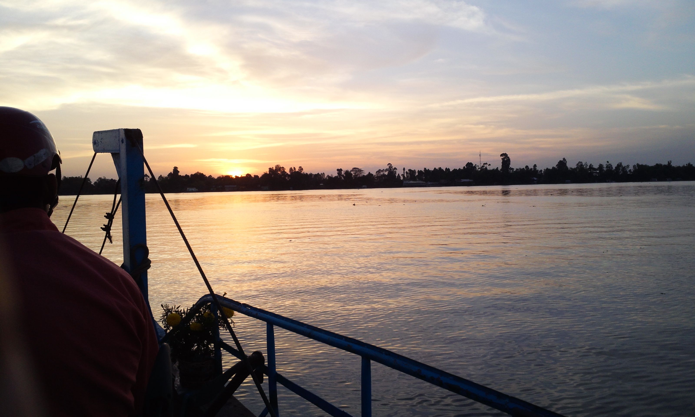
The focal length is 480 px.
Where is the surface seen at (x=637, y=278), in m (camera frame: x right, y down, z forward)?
(9.34, 2.25, 15.40)

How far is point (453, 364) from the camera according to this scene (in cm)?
858

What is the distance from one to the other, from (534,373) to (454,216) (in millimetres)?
37676

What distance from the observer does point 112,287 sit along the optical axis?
4.65 feet

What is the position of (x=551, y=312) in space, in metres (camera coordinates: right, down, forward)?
(4.96, 2.53, 11.57)

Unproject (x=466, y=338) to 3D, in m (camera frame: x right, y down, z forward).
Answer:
(2.45, 2.68, 9.83)

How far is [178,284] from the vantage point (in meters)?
15.8

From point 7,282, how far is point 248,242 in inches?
1075

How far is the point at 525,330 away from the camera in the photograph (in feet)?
33.4

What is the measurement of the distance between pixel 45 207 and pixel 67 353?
598 mm

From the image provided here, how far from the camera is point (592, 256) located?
64.4ft

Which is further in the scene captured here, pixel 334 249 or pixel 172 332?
pixel 334 249

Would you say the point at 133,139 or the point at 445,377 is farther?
the point at 133,139

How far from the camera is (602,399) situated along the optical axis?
287 inches

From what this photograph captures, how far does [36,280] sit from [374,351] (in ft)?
5.60

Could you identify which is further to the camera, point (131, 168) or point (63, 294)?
point (131, 168)

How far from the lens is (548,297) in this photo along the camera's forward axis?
13.0m

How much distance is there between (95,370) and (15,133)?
829 millimetres

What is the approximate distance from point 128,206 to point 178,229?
2.24 feet

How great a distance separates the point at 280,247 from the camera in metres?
25.1

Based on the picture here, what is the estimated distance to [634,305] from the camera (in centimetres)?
1227

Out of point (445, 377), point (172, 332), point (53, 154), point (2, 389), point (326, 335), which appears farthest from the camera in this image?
point (172, 332)

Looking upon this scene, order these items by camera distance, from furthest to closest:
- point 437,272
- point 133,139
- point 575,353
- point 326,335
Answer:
point 437,272, point 575,353, point 133,139, point 326,335
